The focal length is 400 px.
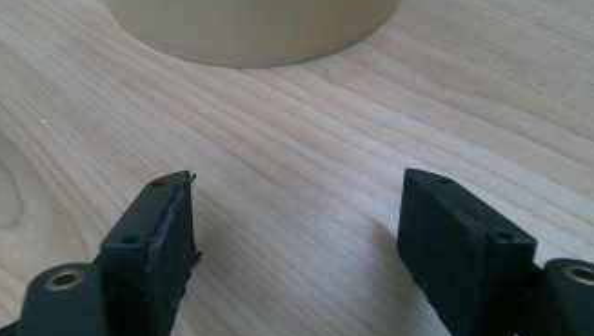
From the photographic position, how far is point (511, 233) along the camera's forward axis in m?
0.068

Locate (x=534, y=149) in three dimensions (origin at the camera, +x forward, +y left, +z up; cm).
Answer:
(13.1, -7.5, 0.6)

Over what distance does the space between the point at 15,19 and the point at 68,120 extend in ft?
0.208

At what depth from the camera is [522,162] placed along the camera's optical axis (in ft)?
0.420

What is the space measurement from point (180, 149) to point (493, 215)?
0.088 m

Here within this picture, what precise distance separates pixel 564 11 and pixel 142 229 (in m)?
0.184

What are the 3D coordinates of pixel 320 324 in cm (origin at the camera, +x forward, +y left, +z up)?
(9.8, -0.6, -3.9)

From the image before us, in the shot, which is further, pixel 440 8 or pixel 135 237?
pixel 440 8

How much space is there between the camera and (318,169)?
0.122 metres

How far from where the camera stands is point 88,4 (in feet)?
0.513

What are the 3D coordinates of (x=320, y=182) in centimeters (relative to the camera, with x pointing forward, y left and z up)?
(12.0, -0.7, -0.4)

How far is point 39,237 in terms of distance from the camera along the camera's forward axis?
10.4 cm

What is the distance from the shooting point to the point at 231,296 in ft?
0.329

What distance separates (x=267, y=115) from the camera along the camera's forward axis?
0.132 meters

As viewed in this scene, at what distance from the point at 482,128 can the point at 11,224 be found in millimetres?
148

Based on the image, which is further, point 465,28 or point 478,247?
point 465,28

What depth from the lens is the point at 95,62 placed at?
0.140 metres

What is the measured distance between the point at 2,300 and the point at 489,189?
13.9 cm

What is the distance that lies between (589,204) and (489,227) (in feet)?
0.241

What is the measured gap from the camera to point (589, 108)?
0.465ft

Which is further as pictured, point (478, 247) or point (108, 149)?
point (108, 149)

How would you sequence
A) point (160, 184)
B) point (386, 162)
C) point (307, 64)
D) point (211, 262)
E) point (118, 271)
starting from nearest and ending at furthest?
point (118, 271), point (160, 184), point (211, 262), point (386, 162), point (307, 64)

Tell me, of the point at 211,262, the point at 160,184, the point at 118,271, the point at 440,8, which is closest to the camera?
the point at 118,271
